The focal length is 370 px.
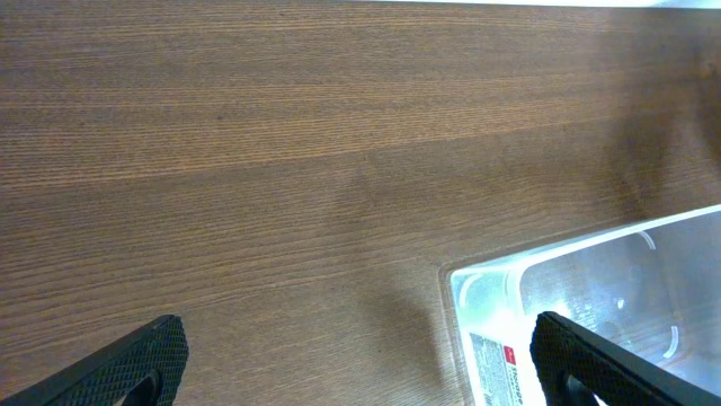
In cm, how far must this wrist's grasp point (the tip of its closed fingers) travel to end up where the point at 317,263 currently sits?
21.3

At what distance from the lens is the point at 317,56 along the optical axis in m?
0.333

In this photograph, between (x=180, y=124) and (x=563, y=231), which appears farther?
(x=563, y=231)

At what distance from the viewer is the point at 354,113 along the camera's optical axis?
0.336 meters

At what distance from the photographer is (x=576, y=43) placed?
44.6 centimetres

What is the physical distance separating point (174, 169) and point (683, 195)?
0.588 meters

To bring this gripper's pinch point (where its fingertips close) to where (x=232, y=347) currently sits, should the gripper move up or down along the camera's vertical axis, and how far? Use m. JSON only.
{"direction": "down", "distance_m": 0.075}

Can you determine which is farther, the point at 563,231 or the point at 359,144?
the point at 563,231

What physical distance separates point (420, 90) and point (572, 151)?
0.197 meters

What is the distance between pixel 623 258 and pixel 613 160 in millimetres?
116

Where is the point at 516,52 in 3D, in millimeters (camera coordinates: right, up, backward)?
(175, 172, -412)

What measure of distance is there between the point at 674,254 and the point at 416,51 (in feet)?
1.310

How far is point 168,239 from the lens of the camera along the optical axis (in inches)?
10.76

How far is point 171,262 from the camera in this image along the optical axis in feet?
0.891

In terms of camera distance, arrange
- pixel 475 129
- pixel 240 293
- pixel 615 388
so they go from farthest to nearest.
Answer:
pixel 475 129, pixel 240 293, pixel 615 388

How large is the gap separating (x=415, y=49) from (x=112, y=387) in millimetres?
370

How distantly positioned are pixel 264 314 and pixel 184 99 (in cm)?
18.2

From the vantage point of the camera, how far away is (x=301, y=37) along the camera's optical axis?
1.087ft

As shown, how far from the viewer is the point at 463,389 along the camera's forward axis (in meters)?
0.329

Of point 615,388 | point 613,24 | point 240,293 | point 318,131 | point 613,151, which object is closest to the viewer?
point 615,388

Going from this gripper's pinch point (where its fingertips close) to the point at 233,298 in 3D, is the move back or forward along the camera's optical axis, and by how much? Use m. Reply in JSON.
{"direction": "forward", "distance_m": 0.186}

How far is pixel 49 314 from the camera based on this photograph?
244mm

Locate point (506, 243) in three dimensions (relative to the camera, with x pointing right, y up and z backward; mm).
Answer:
(146, -39, -368)

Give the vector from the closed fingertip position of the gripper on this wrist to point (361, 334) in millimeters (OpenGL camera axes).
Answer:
(0, -76, -212)

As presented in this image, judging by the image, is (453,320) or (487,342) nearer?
(487,342)

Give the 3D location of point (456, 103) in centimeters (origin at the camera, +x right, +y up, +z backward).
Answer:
(9.7, 10.3, -37.4)

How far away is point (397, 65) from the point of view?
35.9 centimetres
